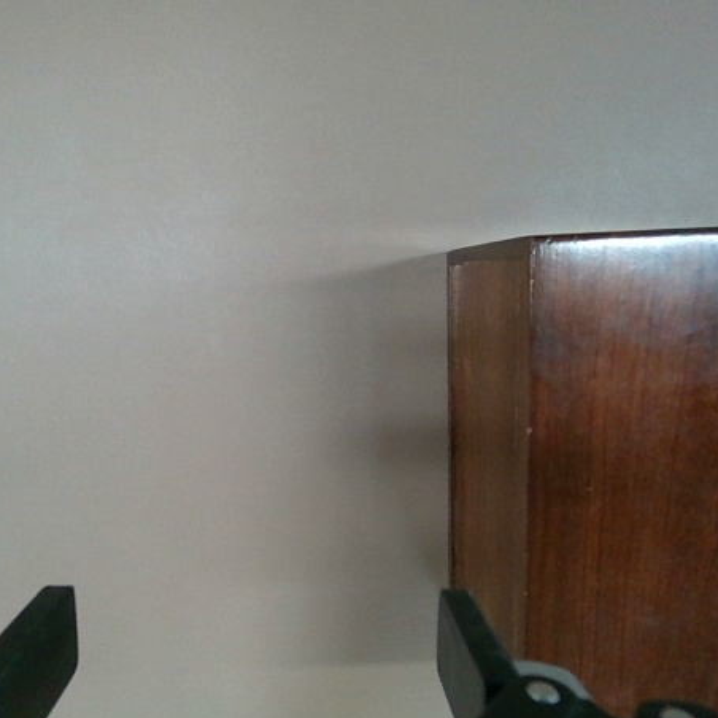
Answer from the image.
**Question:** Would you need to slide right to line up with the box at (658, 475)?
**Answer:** yes

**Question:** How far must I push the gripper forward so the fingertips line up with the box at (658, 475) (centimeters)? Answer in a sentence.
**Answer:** Looking down the gripper's axis, the fingertips are behind the box at (658, 475) by 20.7 cm.

